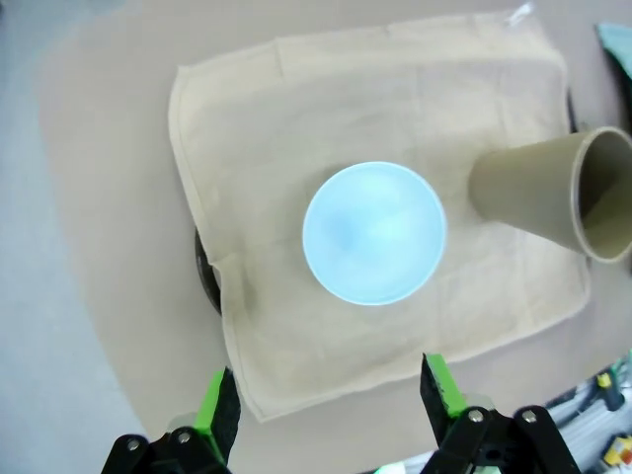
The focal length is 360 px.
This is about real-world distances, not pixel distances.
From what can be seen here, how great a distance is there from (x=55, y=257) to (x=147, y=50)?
0.785 ft

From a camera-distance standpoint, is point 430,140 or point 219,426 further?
point 430,140

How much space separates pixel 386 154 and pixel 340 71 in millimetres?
86

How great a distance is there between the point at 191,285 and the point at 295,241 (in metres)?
0.112

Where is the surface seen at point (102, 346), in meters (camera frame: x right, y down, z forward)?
(-0.239, 0.116, 0.343)

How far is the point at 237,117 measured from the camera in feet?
0.959

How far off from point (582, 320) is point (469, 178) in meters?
0.266

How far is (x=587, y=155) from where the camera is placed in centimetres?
20.9

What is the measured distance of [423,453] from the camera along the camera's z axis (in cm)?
38.9

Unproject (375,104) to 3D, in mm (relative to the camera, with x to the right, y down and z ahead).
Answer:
(56, -126, 306)

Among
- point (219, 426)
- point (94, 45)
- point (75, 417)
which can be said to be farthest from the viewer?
point (75, 417)

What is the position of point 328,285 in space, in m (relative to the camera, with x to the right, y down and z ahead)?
(0.011, 0.034, 0.285)

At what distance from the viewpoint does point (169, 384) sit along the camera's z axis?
35.4 centimetres

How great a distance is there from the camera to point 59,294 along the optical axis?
330mm

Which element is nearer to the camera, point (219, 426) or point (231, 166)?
point (219, 426)

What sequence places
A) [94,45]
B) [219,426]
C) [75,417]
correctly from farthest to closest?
1. [75,417]
2. [94,45]
3. [219,426]

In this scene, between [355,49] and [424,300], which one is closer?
[355,49]

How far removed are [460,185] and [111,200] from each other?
343mm

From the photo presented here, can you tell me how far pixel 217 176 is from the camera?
30.4cm

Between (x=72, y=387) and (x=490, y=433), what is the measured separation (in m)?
0.463

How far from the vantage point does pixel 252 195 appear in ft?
1.039

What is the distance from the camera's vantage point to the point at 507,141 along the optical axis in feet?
1.044

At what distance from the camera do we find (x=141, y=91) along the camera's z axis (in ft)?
0.975
